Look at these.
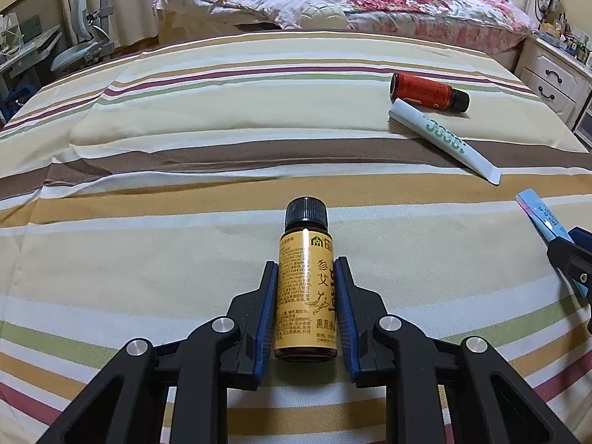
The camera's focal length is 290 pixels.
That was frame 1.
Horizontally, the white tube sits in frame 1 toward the right.
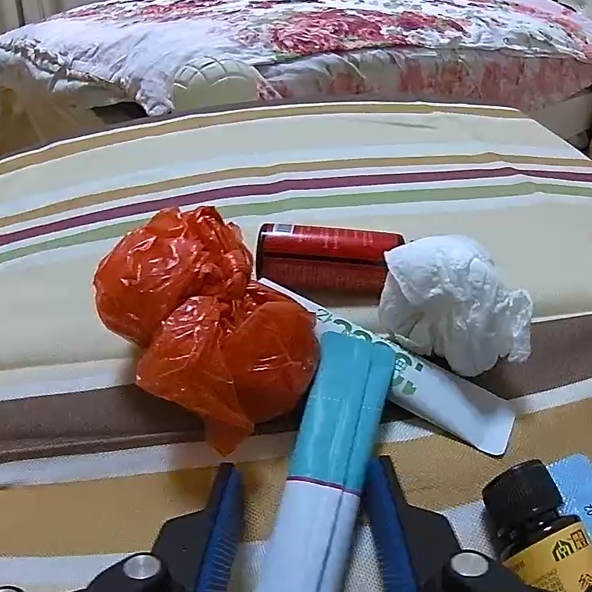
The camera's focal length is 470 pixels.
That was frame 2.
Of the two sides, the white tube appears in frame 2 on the right.
